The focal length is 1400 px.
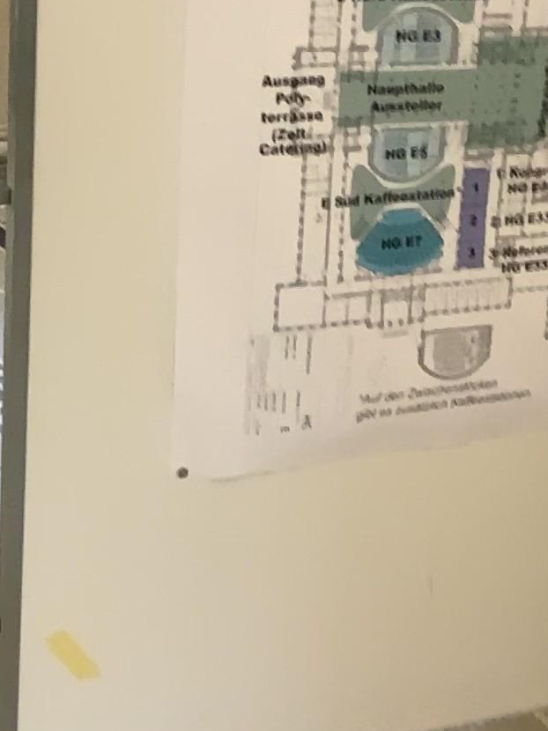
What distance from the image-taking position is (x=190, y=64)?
5.71 ft

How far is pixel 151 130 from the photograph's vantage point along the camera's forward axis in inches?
69.3

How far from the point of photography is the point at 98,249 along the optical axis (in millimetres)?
1783

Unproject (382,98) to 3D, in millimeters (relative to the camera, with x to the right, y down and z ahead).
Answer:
(146, -359, 1870)

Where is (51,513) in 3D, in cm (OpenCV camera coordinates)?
(-30, 20, 190)

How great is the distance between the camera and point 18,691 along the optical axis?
77.8 inches

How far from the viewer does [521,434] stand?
218 cm

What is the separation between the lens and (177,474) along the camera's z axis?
196 centimetres

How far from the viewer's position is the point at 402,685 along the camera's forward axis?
7.47ft

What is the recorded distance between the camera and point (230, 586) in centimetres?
207

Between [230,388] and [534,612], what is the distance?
725mm

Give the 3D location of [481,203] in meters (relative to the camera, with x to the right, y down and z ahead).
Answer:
(0.29, -0.23, 1.99)

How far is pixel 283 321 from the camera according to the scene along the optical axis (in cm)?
193
